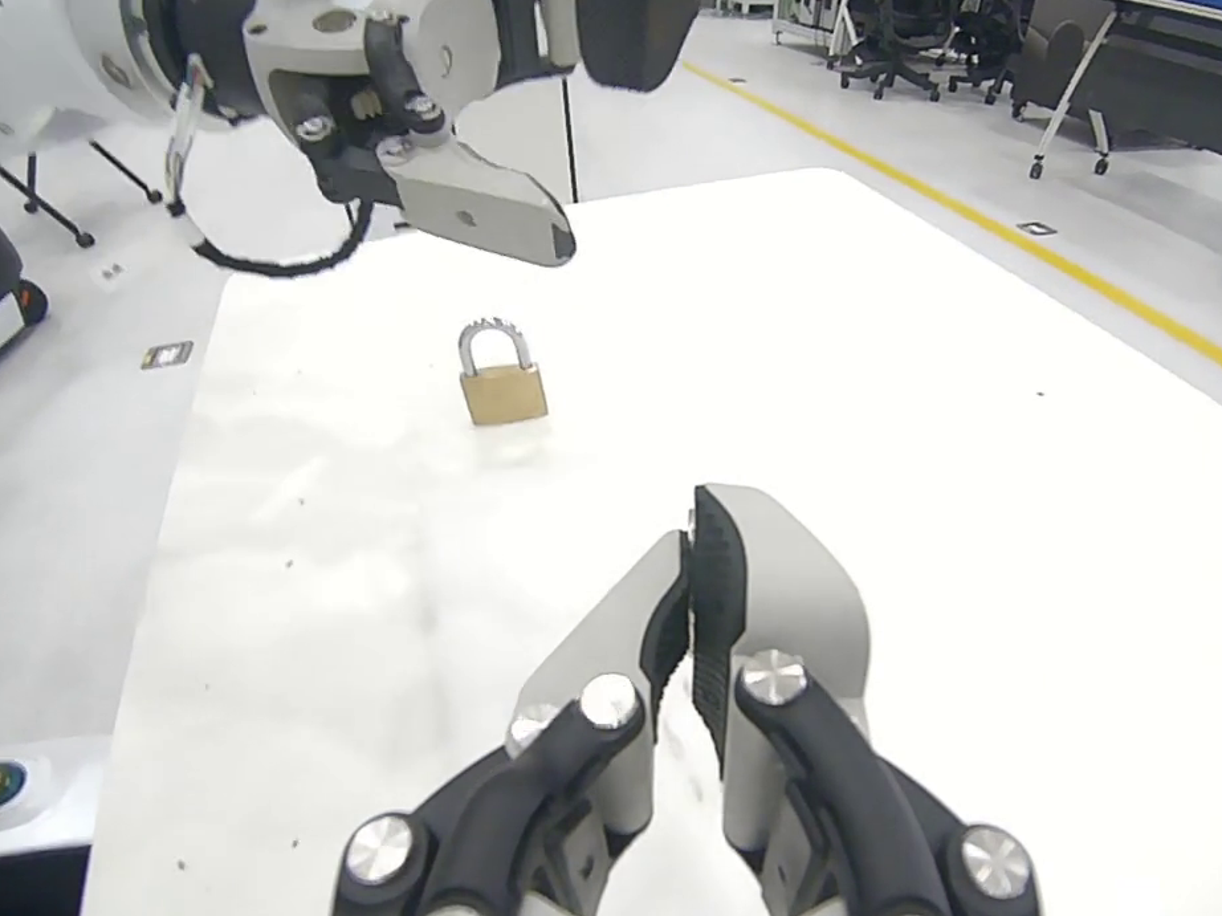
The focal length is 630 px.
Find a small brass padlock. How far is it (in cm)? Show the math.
Pixel: (500, 391)
Endpoints: (461, 379), (533, 364)
Size in pixels = √((533 − 461)² + (379 − 364)²) = 74 px
True size ≈ 4.2 cm
Depth = focal length × true size ÷ size in pixels = 630 × 4.2 ÷ 74 = 35.8 cm
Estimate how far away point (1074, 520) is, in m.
0.307
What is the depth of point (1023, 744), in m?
0.229
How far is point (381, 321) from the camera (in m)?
0.474
